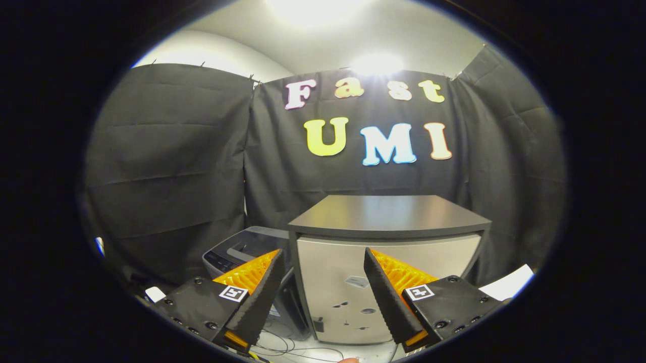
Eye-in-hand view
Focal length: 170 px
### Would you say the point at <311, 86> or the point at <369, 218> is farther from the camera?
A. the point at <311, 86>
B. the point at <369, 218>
A.

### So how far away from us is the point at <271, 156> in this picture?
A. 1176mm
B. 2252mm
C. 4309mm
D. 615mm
A.

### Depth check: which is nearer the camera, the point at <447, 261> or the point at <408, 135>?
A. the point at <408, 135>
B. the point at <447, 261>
B.

